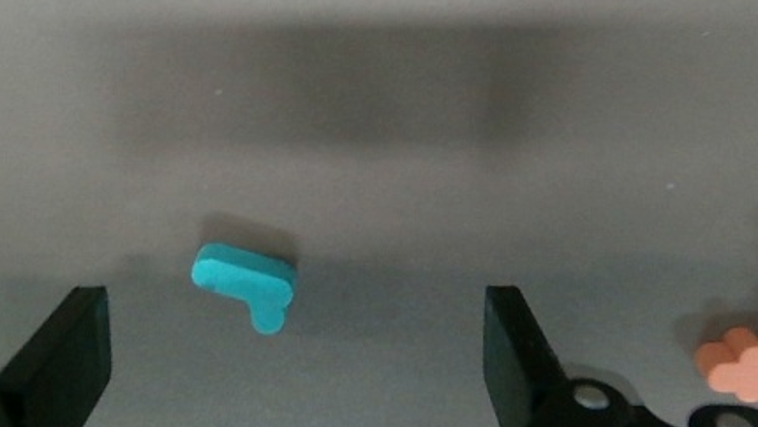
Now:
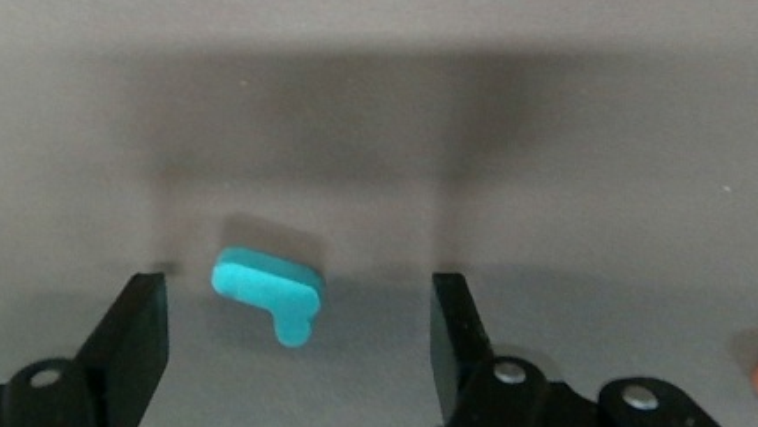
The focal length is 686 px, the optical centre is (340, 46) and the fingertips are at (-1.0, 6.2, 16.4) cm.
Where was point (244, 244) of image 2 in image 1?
[223, 239]
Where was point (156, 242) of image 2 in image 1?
[137, 226]
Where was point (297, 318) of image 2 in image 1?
[272, 308]
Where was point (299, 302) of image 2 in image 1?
[274, 294]
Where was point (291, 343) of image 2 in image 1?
[267, 330]
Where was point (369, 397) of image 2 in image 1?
[341, 379]
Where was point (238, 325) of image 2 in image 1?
[218, 314]
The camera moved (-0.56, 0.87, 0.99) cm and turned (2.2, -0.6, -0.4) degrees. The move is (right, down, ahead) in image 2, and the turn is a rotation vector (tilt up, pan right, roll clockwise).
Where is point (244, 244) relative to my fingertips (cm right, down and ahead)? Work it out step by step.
Same point in image 1: (223, 239)
Lens distortion: small
Without the rotation = (223, 239) rotated by (-2.2, 0.6, 0.4) degrees = (228, 267)
Shift in y = 267 − 244 = 23 px
Pixels from centre = 267 − 46 = 221 px
Depth = (focal length × move down − pixels from centre × move ahead) / shift = (686 × 0.87 − 221 × 0.99) / 23 = (596.82 − 218.79) / 23 = 378.03 / 23 = 16.4 cm
Right of the camera = (x − centre x) × depth / focal length = (244 − 340) × 16.4 / 686 = -2.3 cm
Down from the camera = (y − centre y) × depth / focal length = (244 − 46) × 16.4 / 686 = 4.7 cm
From the fingertips = (right, down, depth) − fingertips = (-2.3, 4.7, 16.4) − (-1.0, 6.2, 16.4) = (-1.3, -1.5, 0.0) cm
Between the fingers? maybe
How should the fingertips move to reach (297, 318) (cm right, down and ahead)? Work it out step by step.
Same point in image 1: (272, 308)
Lens distortion: small
Without the rotation = (272, 308) rotated by (-2.2, 0.6, 0.4) degrees = (276, 338)
Shift in x = 276 − 297 = -21 px
Pixels from centre = 276 − 340 = -64 px
Depth = (focal length × move right − pixels from centre × move ahead) / shift = (686 × (-0.56) − (-64) × 0.99) / (-21) = (-384.16 − (-63.36)) / (-21) = -320.8 / (-21) = 15.3 cm
Right of the camera = (x − centre x) × depth / focal length = (297 − 340) × 15.3 / 686 = -1.0 cm
Down from the camera = (y − centre y) × depth / focal length = (318 − 46) × 15.3 / 686 = 6.1 cm
From the fingertips = (right, down, depth) − fingertips = (-1.0, 6.1, 15.3) − (-1.0, 6.2, 16.4) = (0.0, -0.1, -1.1) cm
Between the fingers? yes
